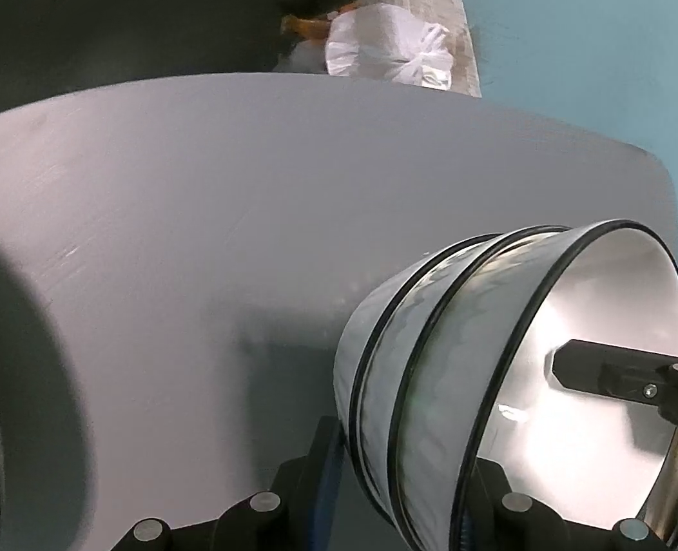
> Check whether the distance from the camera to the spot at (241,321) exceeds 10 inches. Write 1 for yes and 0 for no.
0
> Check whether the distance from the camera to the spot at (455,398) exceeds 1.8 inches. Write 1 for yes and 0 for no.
1
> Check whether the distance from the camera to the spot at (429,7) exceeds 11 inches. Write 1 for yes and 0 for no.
1
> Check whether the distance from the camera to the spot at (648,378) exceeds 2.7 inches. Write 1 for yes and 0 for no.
1
